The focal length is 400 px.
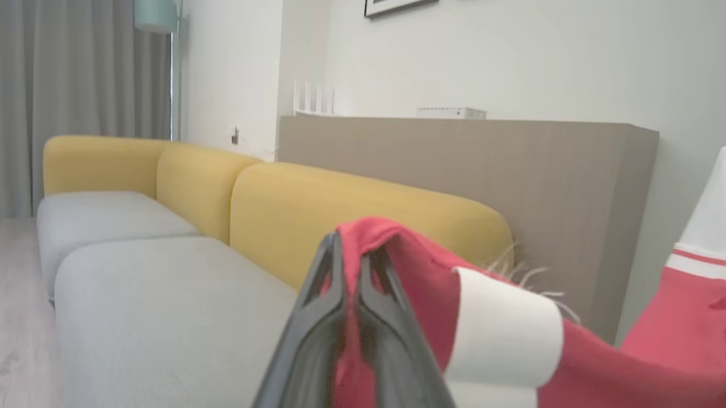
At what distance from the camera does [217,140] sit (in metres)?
2.546

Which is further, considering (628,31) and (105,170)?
(105,170)

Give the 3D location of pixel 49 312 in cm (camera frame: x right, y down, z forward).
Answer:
(-127.4, 44.1, 151.4)

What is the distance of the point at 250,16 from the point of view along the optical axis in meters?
2.132

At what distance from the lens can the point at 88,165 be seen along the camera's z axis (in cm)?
235.3

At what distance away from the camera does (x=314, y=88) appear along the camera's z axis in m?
1.990

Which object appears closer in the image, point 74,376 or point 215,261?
point 74,376

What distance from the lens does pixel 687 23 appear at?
92.6cm

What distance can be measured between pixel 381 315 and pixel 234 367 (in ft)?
2.430

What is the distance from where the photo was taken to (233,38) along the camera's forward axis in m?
2.309

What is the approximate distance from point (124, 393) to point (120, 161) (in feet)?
7.242

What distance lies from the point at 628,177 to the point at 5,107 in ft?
11.890

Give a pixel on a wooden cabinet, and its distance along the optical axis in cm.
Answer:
[479,162], 110.6 cm

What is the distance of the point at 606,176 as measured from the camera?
2.851 ft

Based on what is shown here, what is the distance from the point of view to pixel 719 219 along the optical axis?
9.54 inches

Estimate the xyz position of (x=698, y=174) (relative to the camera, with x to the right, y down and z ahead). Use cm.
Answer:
(77.0, -6.7, 91.3)

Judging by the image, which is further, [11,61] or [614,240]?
[11,61]

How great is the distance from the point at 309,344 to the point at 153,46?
3820 millimetres
